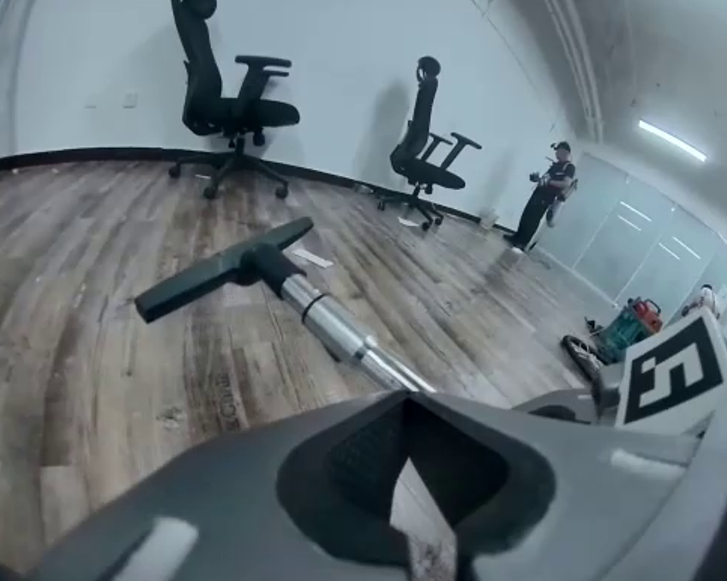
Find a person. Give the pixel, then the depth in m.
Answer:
(542, 202), 2.333 m

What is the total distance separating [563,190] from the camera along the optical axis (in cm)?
205.3

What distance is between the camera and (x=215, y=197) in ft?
3.285

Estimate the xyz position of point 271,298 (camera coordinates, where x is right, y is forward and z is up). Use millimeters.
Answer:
(-251, 617, -23)

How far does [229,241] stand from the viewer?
0.761 m

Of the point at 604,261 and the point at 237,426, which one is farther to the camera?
the point at 604,261

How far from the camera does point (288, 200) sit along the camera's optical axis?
1.254m

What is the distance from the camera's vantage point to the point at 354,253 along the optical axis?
0.982 m

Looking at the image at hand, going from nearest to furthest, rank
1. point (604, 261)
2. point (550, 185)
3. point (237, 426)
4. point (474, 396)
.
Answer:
point (237, 426) → point (474, 396) → point (550, 185) → point (604, 261)

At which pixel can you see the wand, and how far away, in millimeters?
[342,330], 181 millimeters

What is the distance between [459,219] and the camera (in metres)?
2.738

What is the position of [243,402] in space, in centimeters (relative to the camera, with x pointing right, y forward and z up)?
(-22.3, 38.1, -20.1)

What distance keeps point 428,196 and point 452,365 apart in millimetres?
2332

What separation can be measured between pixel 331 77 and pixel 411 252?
1.448 meters

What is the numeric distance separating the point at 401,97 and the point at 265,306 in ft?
6.724

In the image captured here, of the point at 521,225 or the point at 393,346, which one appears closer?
the point at 393,346

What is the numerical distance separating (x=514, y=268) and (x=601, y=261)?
3535 mm

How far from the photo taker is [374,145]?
181.2 centimetres

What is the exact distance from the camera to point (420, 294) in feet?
2.885
